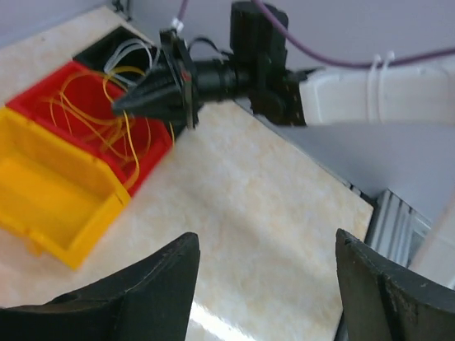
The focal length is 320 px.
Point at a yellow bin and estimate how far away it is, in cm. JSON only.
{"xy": [60, 197], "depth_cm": 43.8}
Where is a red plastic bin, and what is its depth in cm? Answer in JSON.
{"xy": [84, 91], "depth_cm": 47.7}
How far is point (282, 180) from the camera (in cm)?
63.4
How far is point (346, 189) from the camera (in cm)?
70.5
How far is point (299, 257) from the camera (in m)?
0.567
